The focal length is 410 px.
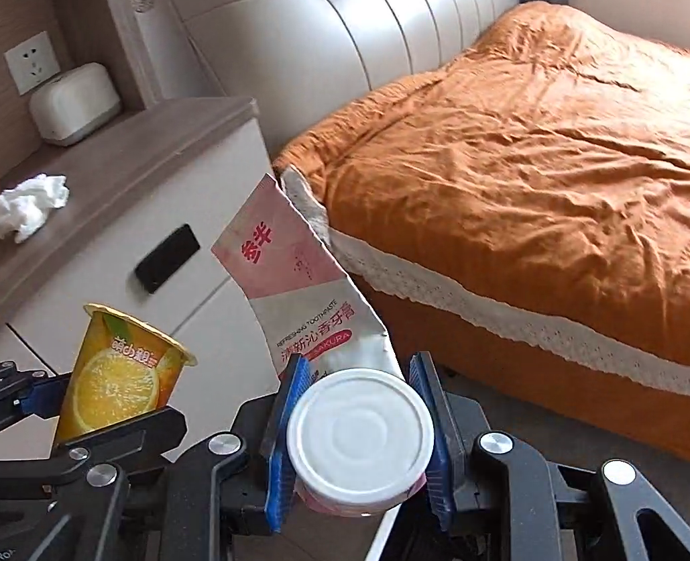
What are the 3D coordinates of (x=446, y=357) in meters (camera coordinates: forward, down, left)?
(0.817, 0.158, -0.208)

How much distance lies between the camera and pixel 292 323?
0.162 m

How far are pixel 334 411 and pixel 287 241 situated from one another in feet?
0.301

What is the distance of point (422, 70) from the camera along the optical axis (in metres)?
0.969

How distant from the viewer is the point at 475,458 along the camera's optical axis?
0.074 meters

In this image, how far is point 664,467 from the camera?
2.179 feet

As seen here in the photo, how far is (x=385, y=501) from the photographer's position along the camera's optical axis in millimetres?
71

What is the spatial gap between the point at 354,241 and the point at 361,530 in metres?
0.604

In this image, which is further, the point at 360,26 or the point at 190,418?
the point at 360,26

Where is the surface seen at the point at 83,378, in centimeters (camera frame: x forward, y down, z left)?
(13.2, 3.8, 10.0)

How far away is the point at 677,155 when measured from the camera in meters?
0.621

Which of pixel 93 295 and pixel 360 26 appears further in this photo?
pixel 360 26

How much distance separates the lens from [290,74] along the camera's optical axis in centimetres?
67.8

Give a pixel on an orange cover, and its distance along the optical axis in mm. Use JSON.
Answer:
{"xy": [617, 189], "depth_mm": 590}

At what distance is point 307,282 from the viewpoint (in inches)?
6.31

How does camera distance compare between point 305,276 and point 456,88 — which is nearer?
point 305,276

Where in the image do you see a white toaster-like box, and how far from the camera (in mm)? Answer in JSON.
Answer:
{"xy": [75, 103], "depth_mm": 430}

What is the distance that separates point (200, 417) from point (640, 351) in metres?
0.614

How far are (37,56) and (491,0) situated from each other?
1.499 m
